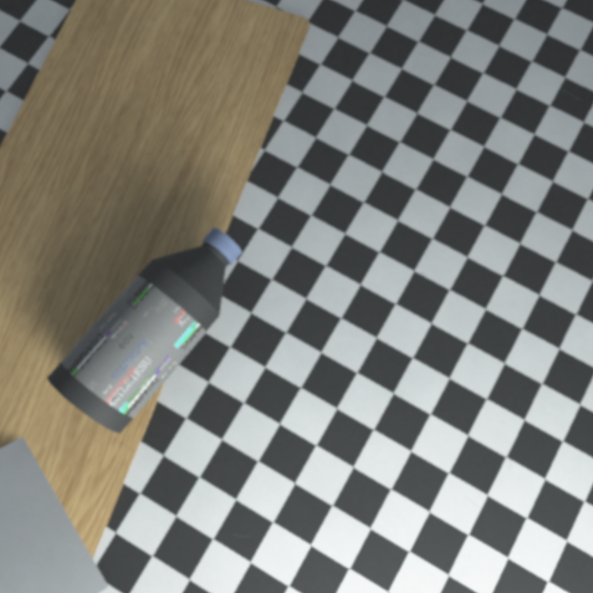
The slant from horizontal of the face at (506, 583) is 0°.
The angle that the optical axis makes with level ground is 74°.
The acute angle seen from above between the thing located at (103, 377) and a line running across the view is 52°.
